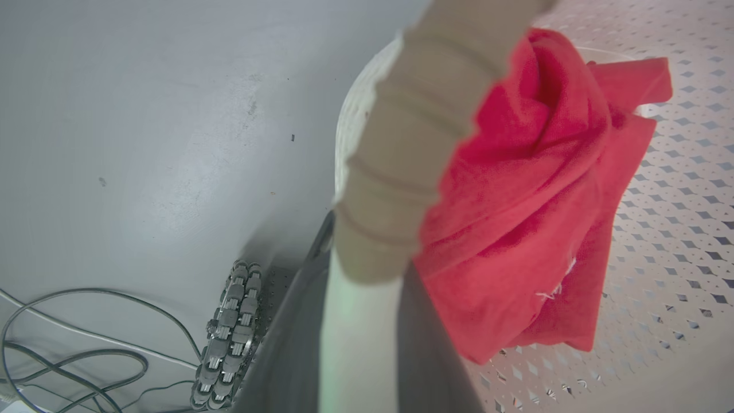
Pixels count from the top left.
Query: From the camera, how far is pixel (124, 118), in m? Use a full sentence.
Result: Seen from the camera, pixel (124, 118) lies at a depth of 0.372 m.
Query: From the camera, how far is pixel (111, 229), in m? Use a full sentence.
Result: Seen from the camera, pixel (111, 229) lies at a depth of 0.413 m.
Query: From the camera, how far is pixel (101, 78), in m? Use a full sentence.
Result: Seen from the camera, pixel (101, 78) lies at a depth of 0.353 m.
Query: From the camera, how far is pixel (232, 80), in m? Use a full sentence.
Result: Seen from the camera, pixel (232, 80) lies at a depth of 0.390 m.
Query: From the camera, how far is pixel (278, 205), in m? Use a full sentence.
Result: Seen from the camera, pixel (278, 205) lies at a depth of 0.456 m.
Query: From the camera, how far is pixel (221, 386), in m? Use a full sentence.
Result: Seen from the camera, pixel (221, 386) lies at a depth of 0.331 m.
